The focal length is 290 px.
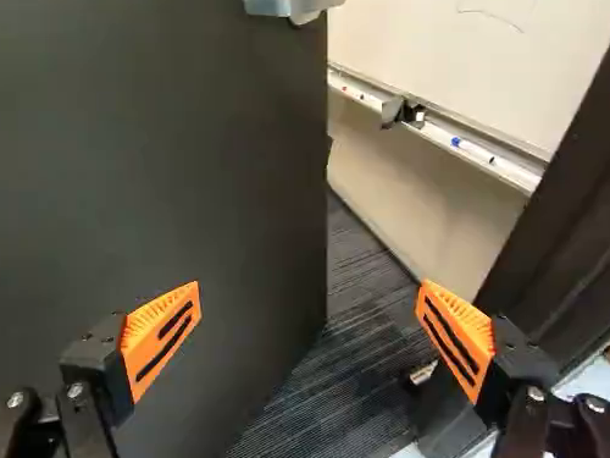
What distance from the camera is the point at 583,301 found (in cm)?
32.2

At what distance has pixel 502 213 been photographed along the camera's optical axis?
82.9cm

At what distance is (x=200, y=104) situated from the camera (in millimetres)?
358

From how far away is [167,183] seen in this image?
36.6 centimetres

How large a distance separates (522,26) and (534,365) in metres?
0.70

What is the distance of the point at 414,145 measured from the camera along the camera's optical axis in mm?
1059

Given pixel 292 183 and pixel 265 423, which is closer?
pixel 292 183

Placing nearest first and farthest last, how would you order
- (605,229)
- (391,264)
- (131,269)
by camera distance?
(605,229), (131,269), (391,264)

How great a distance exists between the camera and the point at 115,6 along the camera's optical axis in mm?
254

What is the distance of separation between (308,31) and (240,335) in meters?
0.60

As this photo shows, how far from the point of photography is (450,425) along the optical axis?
25.69 inches

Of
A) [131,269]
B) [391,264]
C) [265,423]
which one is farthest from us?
[391,264]

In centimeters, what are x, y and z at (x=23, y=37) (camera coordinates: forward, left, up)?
(22.0, 22.5, 15.4)

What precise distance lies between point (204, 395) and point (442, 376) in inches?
20.12

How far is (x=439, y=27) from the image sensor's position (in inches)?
27.77

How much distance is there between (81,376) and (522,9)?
2.669ft

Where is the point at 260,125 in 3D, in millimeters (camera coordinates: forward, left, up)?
(448, 71, 162)

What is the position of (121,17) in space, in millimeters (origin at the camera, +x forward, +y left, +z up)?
(261, 172, 198)

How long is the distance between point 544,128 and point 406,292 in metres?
0.81

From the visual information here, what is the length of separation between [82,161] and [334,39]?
1129 mm

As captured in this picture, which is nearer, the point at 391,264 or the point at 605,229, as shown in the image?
the point at 605,229

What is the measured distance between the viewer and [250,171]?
47.2 centimetres

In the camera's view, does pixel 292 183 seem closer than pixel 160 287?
No
